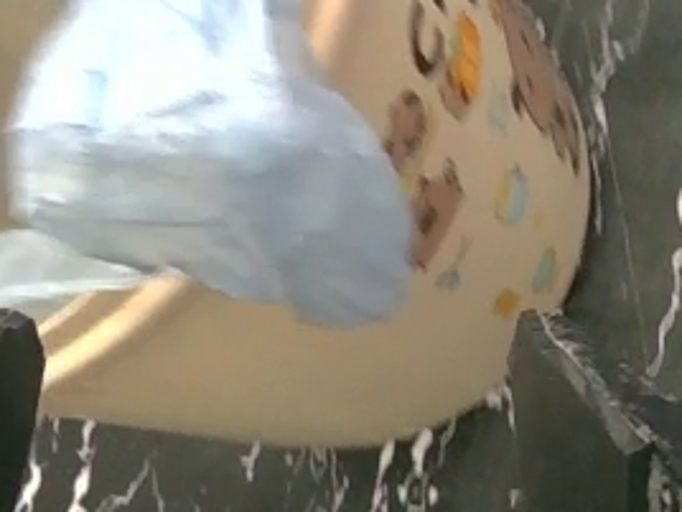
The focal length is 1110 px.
front-most of the spot at pixel (589, 385), the spot at pixel (199, 54): The spot at pixel (589, 385)
the spot at pixel (283, 487) range from camera: 49 cm
depth reading for the spot at pixel (428, 220): 31 cm
farther from camera (the spot at pixel (594, 396) vs the spot at pixel (197, 421)): The spot at pixel (197, 421)
